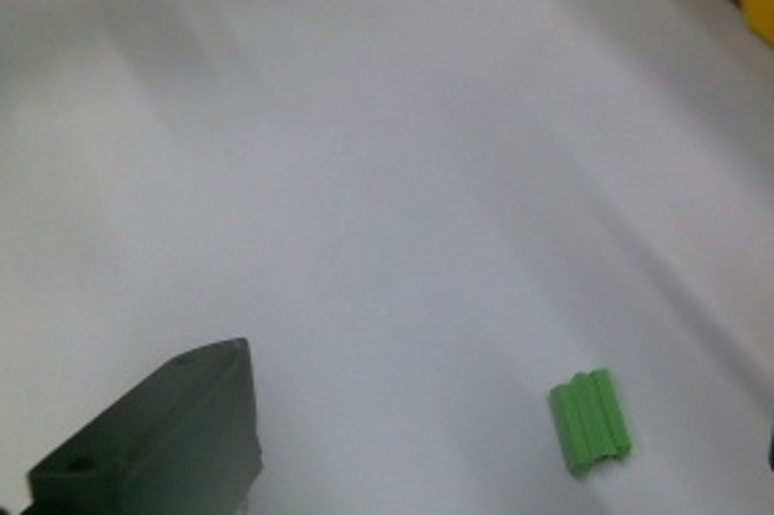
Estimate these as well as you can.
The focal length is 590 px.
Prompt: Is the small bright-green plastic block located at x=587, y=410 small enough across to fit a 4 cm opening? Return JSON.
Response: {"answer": true}

